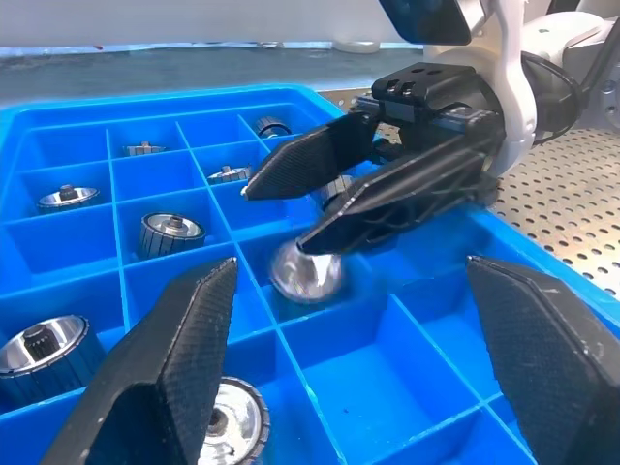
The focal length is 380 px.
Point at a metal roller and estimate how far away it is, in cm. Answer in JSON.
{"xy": [167, 232], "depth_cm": 20.4}
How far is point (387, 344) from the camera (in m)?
0.178
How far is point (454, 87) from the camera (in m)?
0.161
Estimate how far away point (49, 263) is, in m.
0.206
